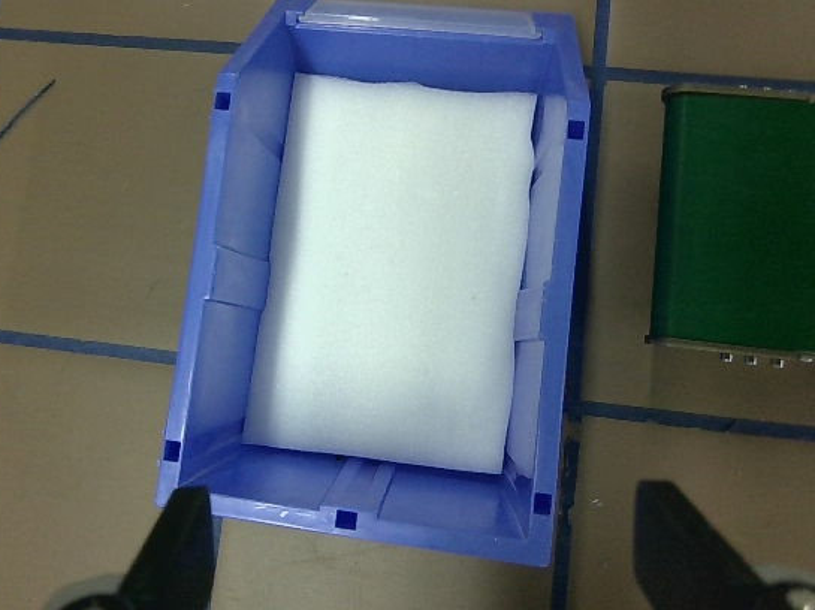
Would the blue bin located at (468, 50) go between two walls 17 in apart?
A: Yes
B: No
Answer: A: Yes
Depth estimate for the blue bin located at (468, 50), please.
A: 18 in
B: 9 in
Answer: A: 18 in
